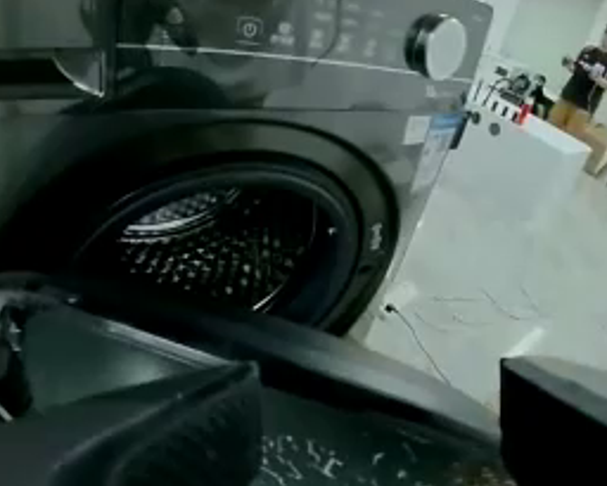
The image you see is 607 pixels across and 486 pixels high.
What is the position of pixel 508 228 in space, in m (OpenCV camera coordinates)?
(1.409, -0.072, 2.210)

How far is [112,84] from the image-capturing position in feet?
0.711

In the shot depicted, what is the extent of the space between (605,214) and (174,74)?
3880 millimetres

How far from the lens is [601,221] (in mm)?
2554

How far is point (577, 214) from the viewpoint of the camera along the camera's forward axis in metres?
2.577

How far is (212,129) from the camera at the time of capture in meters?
0.272

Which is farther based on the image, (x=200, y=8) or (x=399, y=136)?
(x=399, y=136)

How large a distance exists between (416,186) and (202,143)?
11.23 inches

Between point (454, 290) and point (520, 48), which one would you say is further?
point (520, 48)

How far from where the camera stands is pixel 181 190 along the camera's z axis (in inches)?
11.81

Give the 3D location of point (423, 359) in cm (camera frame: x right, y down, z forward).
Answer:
(44.4, 45.8, 130.7)

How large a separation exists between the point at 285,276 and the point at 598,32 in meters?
6.446

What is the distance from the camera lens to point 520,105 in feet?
7.835

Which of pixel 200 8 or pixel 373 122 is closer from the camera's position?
pixel 200 8

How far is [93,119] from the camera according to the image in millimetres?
226

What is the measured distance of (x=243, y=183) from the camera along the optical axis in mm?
326

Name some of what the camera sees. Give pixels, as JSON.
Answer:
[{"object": "door glass", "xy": [342, 435]}]

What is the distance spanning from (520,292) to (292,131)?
1.833 meters
